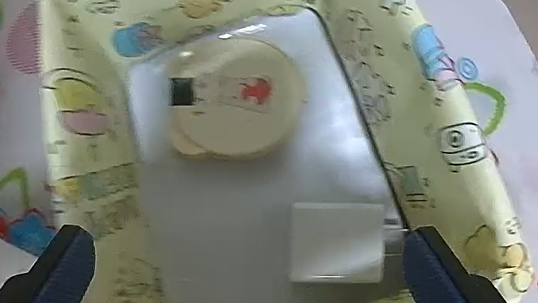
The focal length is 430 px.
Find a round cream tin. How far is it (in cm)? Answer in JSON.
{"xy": [234, 106], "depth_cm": 23.6}
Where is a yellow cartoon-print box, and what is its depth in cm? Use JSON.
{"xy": [446, 85], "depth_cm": 15.0}
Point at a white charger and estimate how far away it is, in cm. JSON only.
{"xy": [336, 242], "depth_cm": 19.5}
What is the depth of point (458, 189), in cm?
14.9
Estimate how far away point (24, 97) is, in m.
0.271
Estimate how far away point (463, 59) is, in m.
0.258
